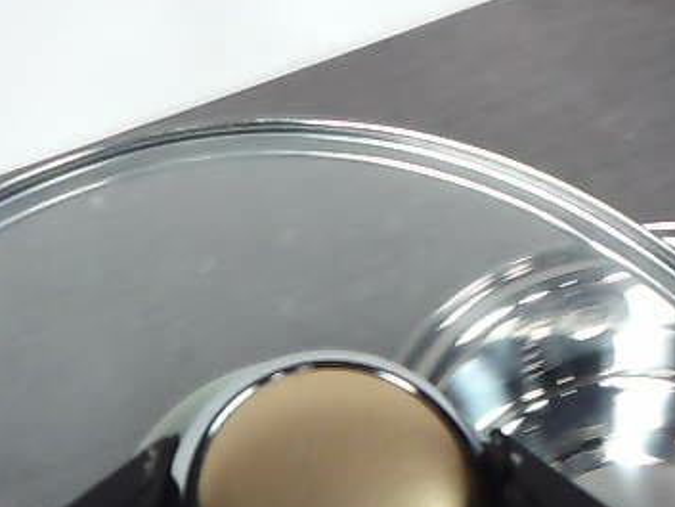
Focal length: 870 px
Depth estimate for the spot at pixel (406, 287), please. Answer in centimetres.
59.3 centimetres
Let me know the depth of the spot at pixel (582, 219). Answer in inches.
6.9 inches
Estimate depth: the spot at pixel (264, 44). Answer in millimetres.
791 millimetres
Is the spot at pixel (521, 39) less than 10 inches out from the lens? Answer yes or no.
no
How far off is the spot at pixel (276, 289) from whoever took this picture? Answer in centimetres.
62.1 centimetres
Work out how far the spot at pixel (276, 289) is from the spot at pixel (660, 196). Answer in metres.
0.276 metres
